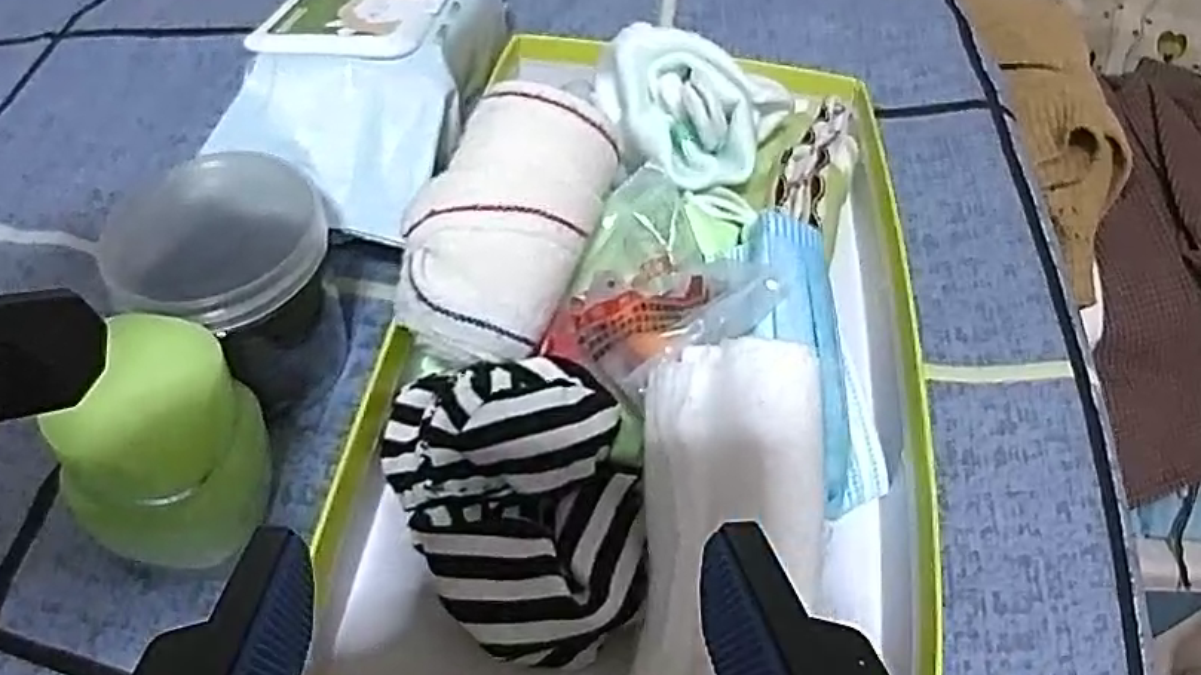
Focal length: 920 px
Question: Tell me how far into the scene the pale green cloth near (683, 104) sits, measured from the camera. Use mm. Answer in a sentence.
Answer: In camera coordinates, the pale green cloth near (683, 104) has a depth of 295 millimeters.

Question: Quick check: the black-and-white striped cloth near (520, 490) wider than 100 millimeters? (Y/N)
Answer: N

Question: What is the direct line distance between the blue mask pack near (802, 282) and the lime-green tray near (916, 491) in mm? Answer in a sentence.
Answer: The segment joining the blue mask pack and the lime-green tray has a length of 66 millimeters.

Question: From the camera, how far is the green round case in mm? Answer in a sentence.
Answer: The distance from the camera to the green round case comes out to 207 millimeters.

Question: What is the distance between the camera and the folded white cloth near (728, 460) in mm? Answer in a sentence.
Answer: From where the picture was taken, the folded white cloth near (728, 460) is about 209 millimeters away.

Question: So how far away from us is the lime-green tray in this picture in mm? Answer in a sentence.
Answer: The range from the camera to the lime-green tray is 227 millimeters.

